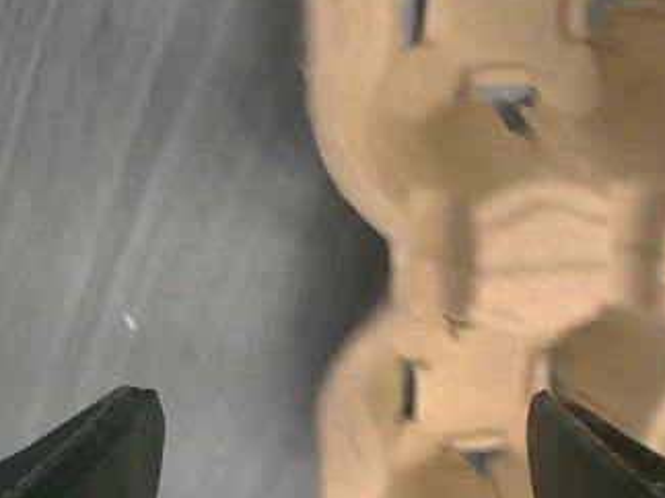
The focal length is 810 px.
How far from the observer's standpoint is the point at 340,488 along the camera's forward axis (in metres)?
0.20

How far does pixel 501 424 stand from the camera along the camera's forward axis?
0.24m

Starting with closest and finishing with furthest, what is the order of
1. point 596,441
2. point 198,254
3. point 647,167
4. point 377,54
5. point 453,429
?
1. point 596,441
2. point 377,54
3. point 647,167
4. point 198,254
5. point 453,429

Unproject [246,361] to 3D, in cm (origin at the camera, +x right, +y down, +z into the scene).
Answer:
(-2.4, 3.2, 22.9)

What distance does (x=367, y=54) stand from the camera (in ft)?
0.54

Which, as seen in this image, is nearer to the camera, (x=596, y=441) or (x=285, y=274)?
(x=596, y=441)

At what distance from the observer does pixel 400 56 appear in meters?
0.20

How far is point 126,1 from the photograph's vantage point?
19.4cm

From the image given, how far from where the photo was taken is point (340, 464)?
0.19 meters

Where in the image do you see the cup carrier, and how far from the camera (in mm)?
(546, 202), 179 mm

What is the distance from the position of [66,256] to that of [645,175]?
0.477ft

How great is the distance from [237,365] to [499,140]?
0.10 meters

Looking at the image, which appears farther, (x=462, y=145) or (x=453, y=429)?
(x=453, y=429)

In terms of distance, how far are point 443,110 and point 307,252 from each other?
2.04 inches

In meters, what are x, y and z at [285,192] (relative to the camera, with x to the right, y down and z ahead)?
(-0.012, -0.014, 0.214)

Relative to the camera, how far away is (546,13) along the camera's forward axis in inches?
8.12

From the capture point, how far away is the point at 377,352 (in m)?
0.19

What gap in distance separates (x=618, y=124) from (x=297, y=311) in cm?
9.8
